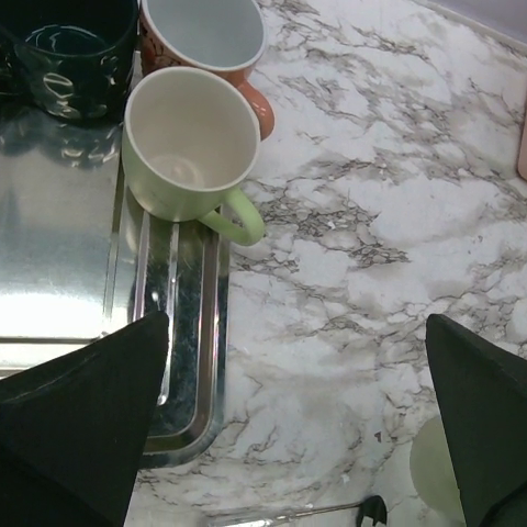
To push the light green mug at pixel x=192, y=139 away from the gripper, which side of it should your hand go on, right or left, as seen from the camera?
Right.
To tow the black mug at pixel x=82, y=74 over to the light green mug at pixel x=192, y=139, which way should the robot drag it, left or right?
Right.
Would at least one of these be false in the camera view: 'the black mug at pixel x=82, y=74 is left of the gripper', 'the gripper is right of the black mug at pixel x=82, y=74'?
No.
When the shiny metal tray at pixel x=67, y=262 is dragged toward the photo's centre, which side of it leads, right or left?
Right.
